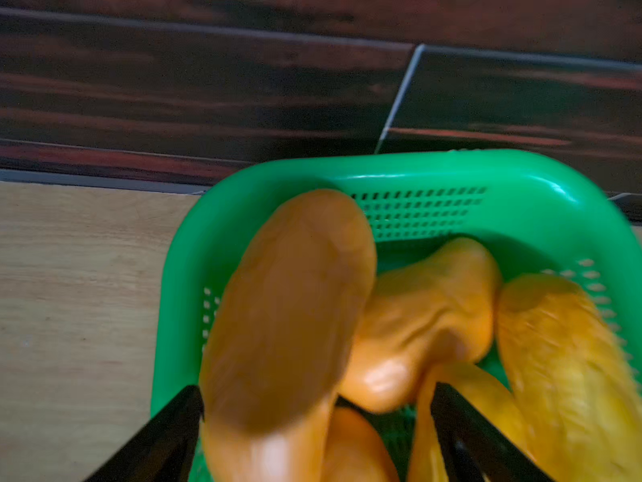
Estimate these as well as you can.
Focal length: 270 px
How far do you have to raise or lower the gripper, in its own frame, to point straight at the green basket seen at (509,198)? 3.7 cm up.
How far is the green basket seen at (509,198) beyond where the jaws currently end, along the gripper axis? ~9.5 cm.
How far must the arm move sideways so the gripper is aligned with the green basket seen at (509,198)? 12.0 cm to the right.
